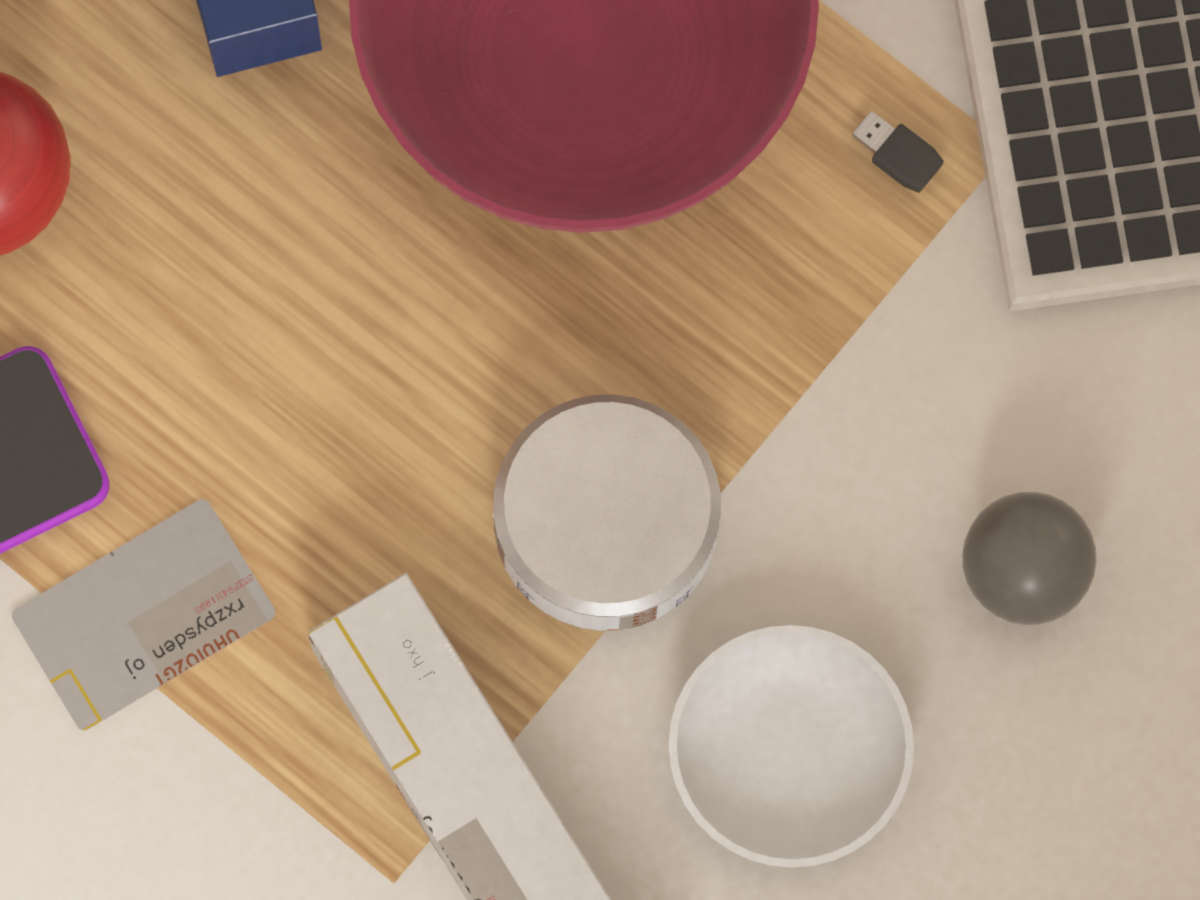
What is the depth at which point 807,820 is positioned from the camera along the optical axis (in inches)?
65.86

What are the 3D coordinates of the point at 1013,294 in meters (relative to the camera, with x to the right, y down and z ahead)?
(0.158, -0.059, 1.713)

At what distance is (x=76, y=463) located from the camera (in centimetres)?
169.7

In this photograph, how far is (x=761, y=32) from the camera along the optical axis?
1.726 metres

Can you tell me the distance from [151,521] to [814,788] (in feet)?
0.886

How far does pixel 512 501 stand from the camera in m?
1.669

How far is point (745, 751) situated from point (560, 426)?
5.51 inches

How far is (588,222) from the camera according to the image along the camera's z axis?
166.7cm

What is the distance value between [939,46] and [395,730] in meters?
0.349

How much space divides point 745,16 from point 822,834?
1.044ft

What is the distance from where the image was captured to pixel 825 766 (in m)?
1.678

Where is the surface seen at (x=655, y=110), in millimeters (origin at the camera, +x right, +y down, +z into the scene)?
(21, -131, 1738)

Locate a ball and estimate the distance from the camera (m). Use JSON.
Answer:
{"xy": [1029, 558], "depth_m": 1.652}

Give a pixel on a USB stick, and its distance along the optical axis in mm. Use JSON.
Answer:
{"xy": [899, 152], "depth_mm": 1730}

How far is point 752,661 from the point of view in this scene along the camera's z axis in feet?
5.510

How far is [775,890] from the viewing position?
1.671 meters
